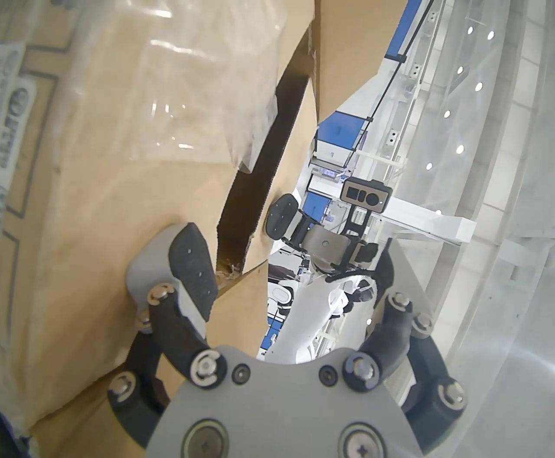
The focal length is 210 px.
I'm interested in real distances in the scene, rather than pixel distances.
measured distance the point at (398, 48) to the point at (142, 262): 3.115 metres
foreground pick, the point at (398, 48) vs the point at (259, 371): the point at (259, 371)
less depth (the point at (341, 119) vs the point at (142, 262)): the point at (142, 262)
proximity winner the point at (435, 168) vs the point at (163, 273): the point at (163, 273)
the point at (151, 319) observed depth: 0.067 metres
